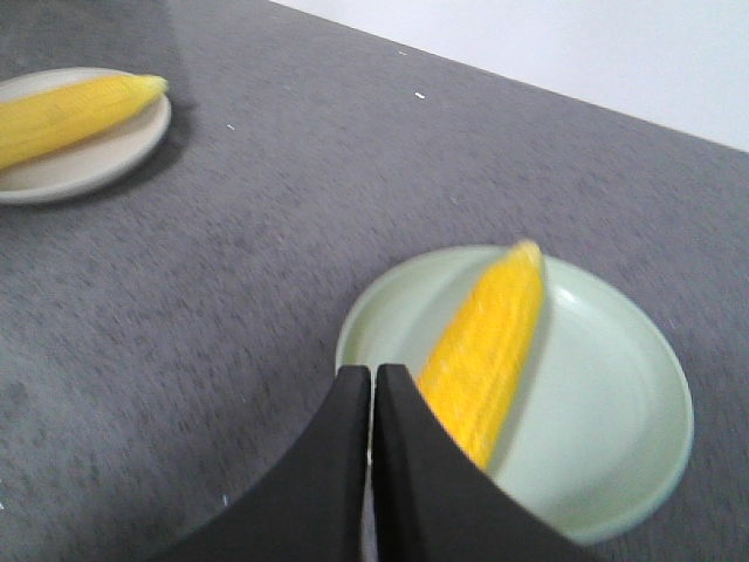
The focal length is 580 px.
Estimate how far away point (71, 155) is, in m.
0.496
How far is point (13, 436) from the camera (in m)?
0.310
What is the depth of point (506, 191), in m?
0.480
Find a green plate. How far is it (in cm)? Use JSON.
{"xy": [593, 447], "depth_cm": 31.4}
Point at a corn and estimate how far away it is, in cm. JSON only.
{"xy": [469, 379], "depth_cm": 29.1}
